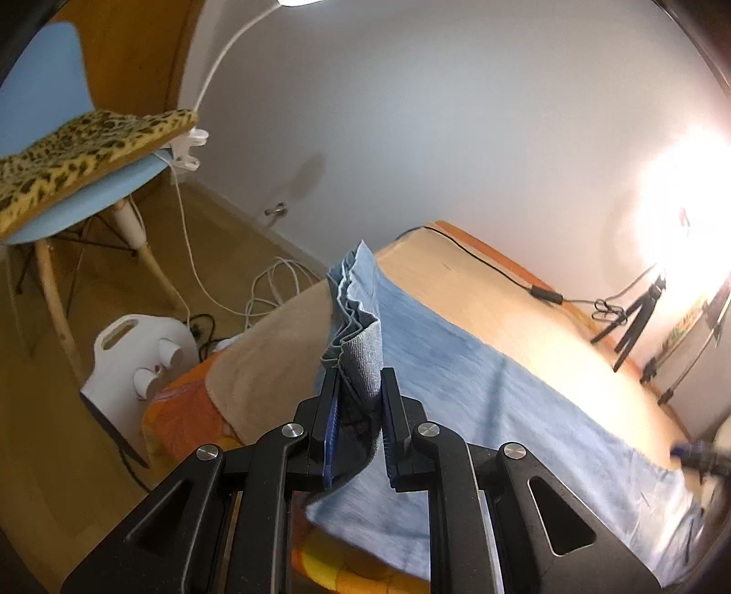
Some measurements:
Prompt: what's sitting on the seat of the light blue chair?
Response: a leopard print cushion

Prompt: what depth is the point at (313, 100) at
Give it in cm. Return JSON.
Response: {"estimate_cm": 65.9}

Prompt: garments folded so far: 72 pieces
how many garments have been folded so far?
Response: 72 pieces

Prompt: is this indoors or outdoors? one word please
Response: indoors

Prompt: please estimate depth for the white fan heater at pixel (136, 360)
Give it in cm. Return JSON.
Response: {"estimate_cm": 27.5}

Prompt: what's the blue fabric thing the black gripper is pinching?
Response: it looks like a pair of denim jeans or some other denim garment.

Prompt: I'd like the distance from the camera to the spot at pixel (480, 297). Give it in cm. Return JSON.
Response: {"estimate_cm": 37.3}

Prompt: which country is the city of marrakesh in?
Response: marrakesh is in morocco.

